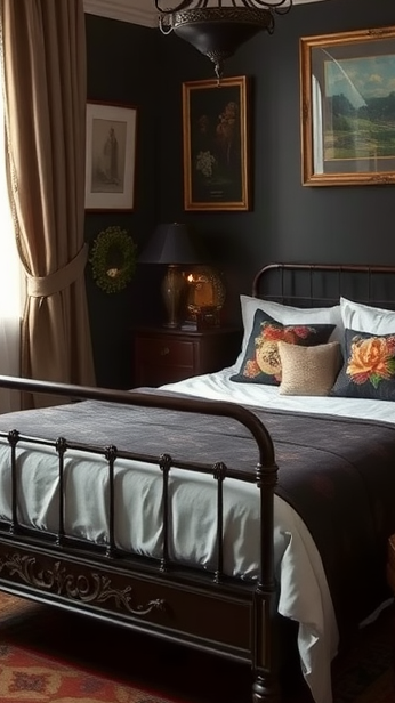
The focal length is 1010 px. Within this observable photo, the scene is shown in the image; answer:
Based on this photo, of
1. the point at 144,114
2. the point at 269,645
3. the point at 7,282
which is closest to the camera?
the point at 269,645

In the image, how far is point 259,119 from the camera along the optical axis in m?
5.67

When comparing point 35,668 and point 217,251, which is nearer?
point 35,668

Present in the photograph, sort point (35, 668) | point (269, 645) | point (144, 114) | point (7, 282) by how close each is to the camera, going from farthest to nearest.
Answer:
point (144, 114) → point (7, 282) → point (35, 668) → point (269, 645)

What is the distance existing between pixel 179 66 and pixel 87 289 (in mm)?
1482

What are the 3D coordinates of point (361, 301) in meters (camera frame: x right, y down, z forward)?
(0.86, -0.26, 5.32)

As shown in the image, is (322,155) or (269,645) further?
(322,155)

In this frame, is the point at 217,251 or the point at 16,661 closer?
the point at 16,661

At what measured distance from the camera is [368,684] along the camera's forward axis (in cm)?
320

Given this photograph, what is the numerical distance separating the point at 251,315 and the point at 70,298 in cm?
95

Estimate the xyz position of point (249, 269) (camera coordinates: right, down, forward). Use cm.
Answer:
(30, -47, 581)

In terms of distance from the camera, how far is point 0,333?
16.6 ft

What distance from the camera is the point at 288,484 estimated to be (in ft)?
9.70

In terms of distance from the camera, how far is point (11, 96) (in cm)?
491

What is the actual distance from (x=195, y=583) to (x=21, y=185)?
2.70 metres

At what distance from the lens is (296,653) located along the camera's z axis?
2940 mm

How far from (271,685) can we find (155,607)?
412mm

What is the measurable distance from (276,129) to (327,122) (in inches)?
14.1

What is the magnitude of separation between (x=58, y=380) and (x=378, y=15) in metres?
2.50

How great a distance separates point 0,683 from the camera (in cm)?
320

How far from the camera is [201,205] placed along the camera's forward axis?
594 cm

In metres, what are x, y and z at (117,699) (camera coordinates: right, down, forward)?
(-0.24, 1.03, 3.09)

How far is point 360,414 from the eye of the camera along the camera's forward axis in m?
4.08
